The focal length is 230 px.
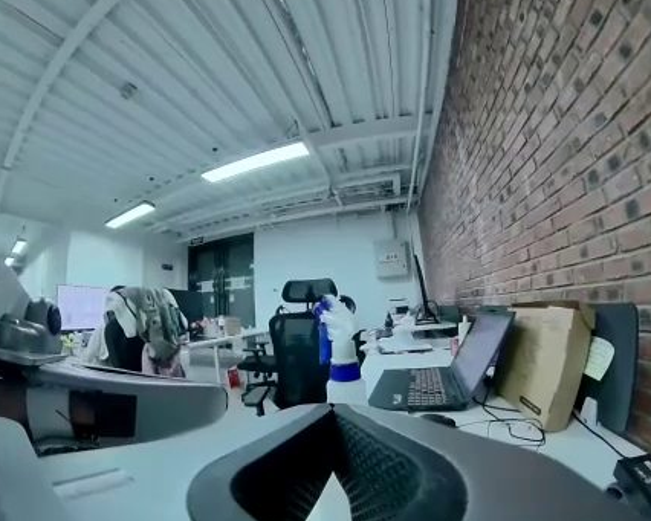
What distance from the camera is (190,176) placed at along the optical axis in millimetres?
2578

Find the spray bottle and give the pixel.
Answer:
[336, 341]

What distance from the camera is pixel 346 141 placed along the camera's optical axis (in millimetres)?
2135

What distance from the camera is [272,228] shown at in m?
3.96

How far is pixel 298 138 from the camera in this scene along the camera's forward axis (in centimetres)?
227.0

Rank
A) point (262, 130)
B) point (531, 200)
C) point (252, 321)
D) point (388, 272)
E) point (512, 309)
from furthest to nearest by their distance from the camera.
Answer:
point (252, 321) > point (388, 272) > point (262, 130) > point (531, 200) > point (512, 309)

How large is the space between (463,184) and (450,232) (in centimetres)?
52.5

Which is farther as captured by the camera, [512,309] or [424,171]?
[424,171]

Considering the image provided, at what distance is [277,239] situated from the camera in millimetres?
3900

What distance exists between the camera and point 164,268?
3.85 meters

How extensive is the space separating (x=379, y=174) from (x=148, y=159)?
2.72 metres

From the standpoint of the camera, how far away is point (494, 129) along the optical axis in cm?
82.4

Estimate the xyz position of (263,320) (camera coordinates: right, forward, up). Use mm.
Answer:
(-1040, 3715, -983)

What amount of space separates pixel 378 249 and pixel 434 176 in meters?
1.49

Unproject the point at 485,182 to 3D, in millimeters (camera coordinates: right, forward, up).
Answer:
(806, 1017, 415)

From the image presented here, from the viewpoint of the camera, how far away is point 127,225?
3.23 m

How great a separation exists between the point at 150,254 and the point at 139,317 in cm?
347.4
